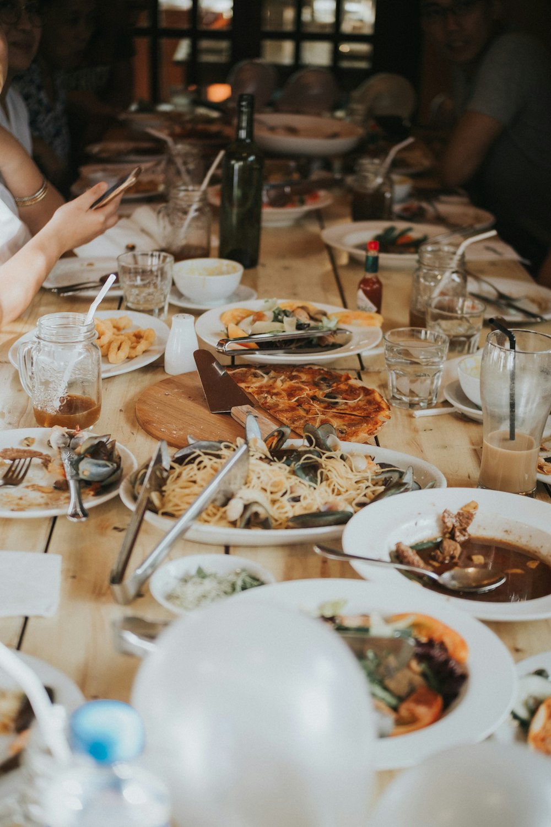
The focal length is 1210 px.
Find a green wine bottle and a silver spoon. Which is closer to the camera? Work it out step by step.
Green wine bottle: at (242, 190), depth: about 224.9 cm
Silver spoon: at (444, 580), depth: about 122.1 cm
Depths: 122.1 < 224.9
Answer: silver spoon
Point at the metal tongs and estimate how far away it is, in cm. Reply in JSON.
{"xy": [182, 524], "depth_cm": 117.7}
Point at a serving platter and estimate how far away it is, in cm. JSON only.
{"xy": [288, 534], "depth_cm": 125.6}
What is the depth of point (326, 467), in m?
1.372
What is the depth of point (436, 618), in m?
1.118
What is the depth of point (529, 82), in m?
3.121
